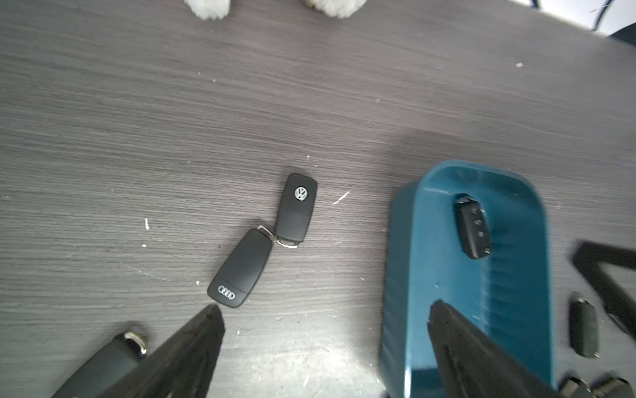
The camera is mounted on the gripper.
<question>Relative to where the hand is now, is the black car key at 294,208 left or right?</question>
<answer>Left</answer>
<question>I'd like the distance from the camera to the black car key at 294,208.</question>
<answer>Roughly 222 mm</answer>
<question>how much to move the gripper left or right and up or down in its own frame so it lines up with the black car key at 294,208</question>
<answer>27 mm left, 25 mm down</answer>
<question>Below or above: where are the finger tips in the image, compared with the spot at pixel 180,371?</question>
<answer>Above</answer>
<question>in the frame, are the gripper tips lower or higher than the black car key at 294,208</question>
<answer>Lower</answer>
